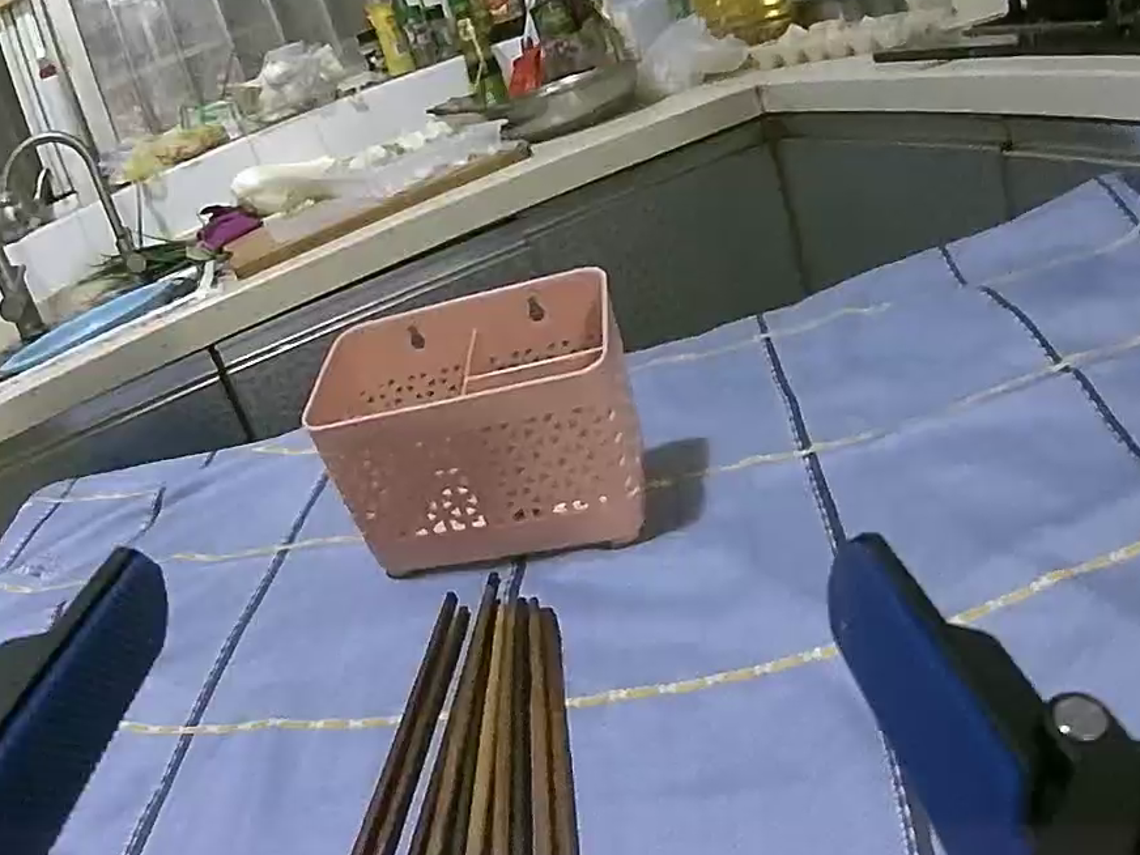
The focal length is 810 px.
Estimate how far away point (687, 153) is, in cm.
96.8
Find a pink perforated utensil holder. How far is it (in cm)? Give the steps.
Pixel: (488, 445)
Opposite edges: (324, 466), (632, 400)
Size in the image = sqrt((632 - 324)^2 + (466 - 400)^2) = 315 px
Physical size: about 16.3 cm
Depth = focal length * physical size / size in the image = 810 * 16.3 / 315 = 41.9 cm
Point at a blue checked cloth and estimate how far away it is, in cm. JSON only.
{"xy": [983, 483], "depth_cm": 33.3}
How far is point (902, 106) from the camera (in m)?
0.758
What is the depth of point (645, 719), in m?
0.295
